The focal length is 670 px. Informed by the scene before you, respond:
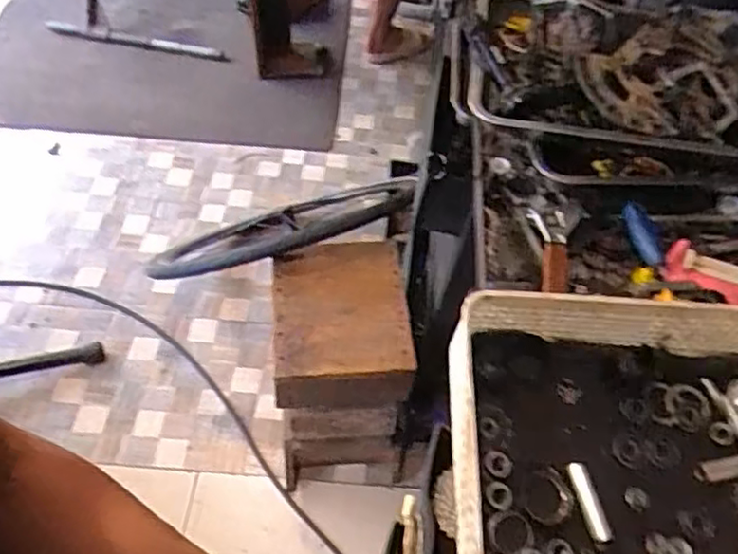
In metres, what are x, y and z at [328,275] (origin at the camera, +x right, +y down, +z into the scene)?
(-0.077, -0.003, 1.284)

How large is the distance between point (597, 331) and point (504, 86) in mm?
336

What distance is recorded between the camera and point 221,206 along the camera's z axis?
1.877 m

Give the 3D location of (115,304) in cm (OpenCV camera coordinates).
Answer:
(-63.5, 7.0, 167.6)

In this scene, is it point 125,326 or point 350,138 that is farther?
point 350,138

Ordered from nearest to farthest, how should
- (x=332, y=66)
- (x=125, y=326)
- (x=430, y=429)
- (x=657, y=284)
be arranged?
(x=657, y=284) < (x=430, y=429) < (x=125, y=326) < (x=332, y=66)

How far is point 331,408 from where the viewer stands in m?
1.262

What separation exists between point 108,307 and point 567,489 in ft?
4.579

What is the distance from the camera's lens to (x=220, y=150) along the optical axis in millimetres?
2036

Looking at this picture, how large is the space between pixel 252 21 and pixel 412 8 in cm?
55.4

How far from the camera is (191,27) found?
2.538 metres

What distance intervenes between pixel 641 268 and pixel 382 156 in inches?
50.63

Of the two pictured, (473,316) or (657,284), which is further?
(657,284)

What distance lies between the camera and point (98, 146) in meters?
2.037

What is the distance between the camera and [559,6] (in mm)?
794

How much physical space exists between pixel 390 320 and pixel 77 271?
94.7 cm

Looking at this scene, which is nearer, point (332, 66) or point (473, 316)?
point (473, 316)

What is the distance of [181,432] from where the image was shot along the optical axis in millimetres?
1498

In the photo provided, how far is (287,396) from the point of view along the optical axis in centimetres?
121.3

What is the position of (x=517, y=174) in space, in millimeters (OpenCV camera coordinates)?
(179, -124, 801)

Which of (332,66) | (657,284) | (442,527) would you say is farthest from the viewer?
(332,66)

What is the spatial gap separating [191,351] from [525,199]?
1.070 metres

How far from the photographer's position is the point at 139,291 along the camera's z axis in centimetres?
171.3
